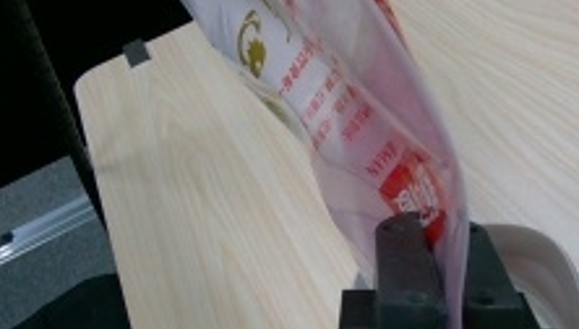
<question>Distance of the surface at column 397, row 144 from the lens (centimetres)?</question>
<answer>approximately 11.6 centimetres</answer>
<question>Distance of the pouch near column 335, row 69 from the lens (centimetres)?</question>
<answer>approximately 12.7 centimetres</answer>
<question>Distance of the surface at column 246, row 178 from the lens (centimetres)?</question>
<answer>approximately 40.6 centimetres</answer>
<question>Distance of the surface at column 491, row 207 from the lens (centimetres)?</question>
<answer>approximately 31.7 centimetres</answer>
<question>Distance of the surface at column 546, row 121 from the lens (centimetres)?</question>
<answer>approximately 35.0 centimetres</answer>
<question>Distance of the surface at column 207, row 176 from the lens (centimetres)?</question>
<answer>approximately 42.1 centimetres</answer>
